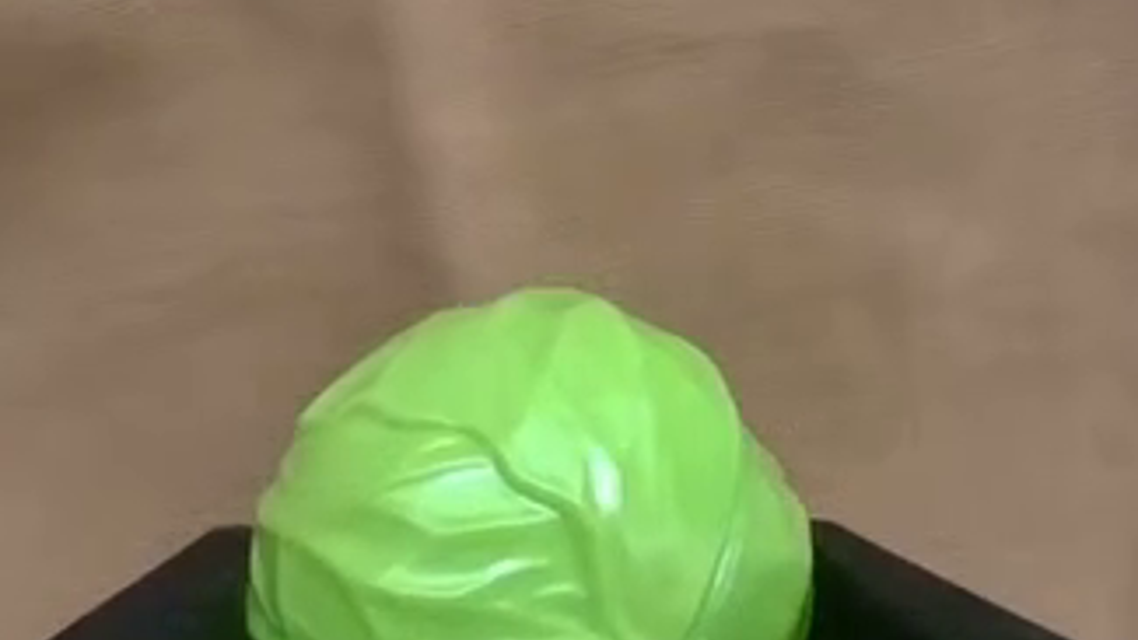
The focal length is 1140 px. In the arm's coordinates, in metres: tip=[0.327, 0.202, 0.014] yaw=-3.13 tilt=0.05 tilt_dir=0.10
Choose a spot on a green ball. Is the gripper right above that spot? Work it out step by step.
Green ball: pixel (533, 554)
Where the gripper would land: (538, 573)
Gap right in the image ≈ -0.001 m
Gap up in the image ≈ 0.013 m
Image right, in the arm's axes = (cos(yaw), sin(yaw)) = (cos(-3.13), sin(-3.13)) = (-1.000, -0.012)
Image up, in the arm's axes = (-sin(yaw), cos(yaw)) = (0.012, -1.000)
Move = gap right * image right + gap up * image up = -0.001 * (-1.000, -0.012) + 0.013 * (0.012, -1.000) = (0.001, -0.013) m
Target = tip + move = (0.327, 0.202) + (0.001, -0.013) = (0.328, 0.189) m
Distance to move = sqrt(0.001^2 + (-0.013)^2) = 0.013 m
Lined up (within 0.02 m)? 0.013 < 0.02, so yes
